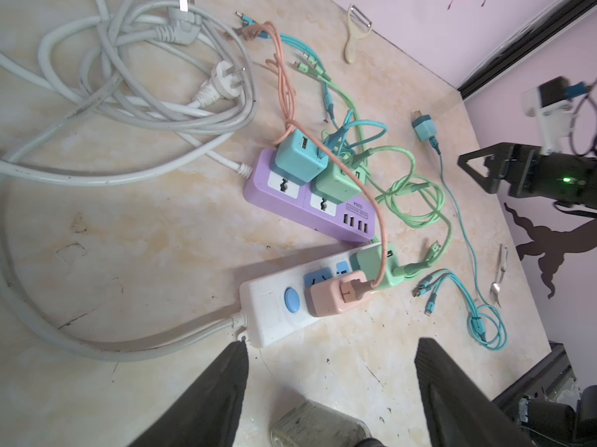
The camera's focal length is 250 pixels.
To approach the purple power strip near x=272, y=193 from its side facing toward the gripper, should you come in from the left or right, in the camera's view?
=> right
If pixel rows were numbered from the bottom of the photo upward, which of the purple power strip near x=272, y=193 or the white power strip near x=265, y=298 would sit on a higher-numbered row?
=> the purple power strip
